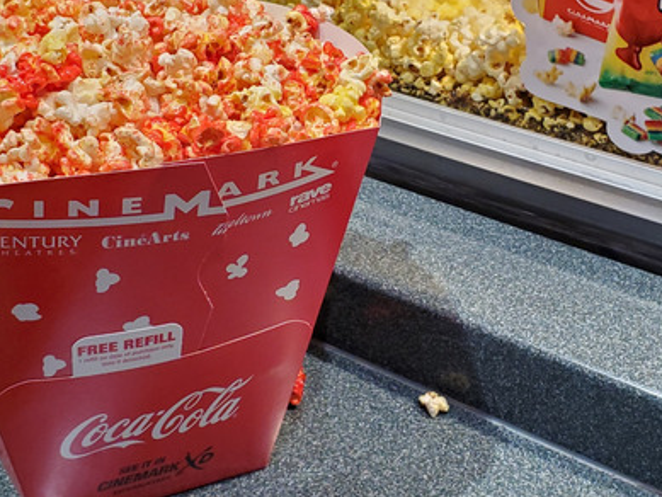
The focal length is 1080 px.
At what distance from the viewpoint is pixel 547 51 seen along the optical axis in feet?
3.73

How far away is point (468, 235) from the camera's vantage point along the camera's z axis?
1195 millimetres

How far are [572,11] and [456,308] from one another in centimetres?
33

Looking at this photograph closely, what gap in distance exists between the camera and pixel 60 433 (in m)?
0.83

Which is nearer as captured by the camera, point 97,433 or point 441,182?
point 97,433

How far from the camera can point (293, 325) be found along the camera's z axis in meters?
0.87

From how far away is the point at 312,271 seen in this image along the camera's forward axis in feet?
2.75

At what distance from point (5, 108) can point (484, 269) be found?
56 cm

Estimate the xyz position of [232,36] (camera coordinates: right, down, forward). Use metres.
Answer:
(-0.08, -0.17, 0.86)

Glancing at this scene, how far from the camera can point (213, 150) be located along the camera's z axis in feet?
2.46

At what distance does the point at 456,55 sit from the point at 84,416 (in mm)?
617

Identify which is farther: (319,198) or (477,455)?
(477,455)

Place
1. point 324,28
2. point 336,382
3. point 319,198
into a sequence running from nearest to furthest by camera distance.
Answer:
point 319,198 → point 324,28 → point 336,382

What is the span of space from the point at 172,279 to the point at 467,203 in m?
0.56

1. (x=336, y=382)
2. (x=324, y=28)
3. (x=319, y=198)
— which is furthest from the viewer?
(x=336, y=382)

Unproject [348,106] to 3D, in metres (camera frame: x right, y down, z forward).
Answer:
(0.01, -0.11, 0.80)

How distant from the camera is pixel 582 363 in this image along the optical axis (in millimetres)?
998

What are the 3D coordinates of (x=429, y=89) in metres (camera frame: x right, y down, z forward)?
(0.12, -0.19, 1.25)

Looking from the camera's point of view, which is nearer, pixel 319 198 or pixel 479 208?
pixel 319 198

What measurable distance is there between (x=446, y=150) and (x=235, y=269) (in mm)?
504

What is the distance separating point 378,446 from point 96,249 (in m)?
0.41

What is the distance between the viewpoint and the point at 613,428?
3.29 feet

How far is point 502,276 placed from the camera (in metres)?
1.12
